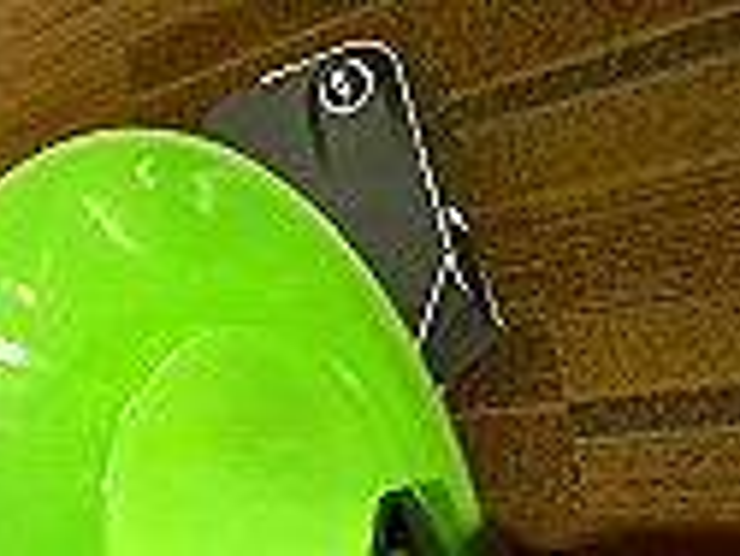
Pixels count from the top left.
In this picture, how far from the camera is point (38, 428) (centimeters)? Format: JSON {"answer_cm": 17.7}
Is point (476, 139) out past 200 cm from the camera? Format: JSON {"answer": false}
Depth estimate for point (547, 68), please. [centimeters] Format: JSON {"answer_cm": 75.4}
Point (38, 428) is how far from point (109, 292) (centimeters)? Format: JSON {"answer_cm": 5.2}
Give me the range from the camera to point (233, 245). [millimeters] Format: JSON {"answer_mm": 178}
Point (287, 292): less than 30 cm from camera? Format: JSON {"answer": true}
